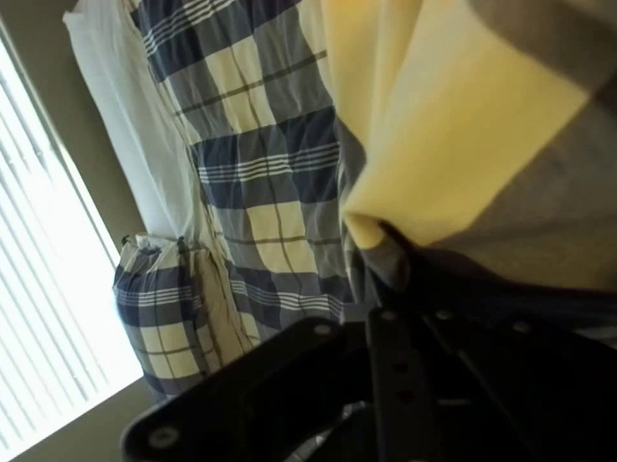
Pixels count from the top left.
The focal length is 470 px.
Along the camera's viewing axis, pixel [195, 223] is 1.3 m out.
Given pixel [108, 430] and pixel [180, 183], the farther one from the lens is pixel [108, 430].
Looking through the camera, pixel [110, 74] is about 1.3 m away.
